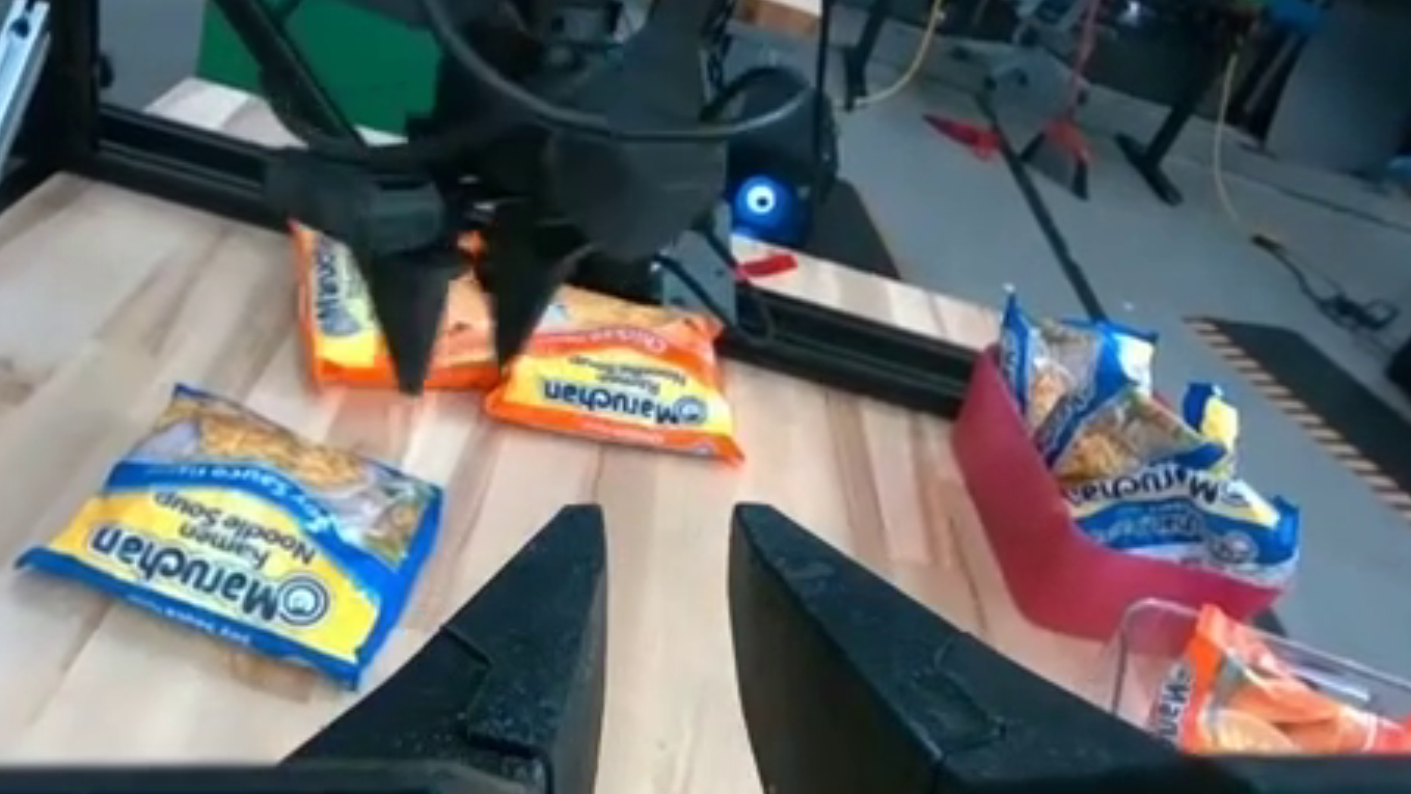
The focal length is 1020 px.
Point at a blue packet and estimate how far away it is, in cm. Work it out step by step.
Pixel: (247, 530)
Endpoints: (106, 476), (413, 587)
Apparent size = √((413 − 106)² + (587 − 476)²) = 326 px
Real size ≈ 13.3 cm
Depth = focal length × real size ÷ apparent size = 1020 × 13.3 ÷ 326 = 41.6 cm
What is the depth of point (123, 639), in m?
0.388
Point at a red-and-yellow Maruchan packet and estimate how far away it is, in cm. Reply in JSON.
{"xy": [615, 378], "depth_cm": 57.1}
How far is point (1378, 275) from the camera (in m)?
3.946
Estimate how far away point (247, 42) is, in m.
0.578
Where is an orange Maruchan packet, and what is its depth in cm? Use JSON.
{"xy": [1238, 705], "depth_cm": 39.3}
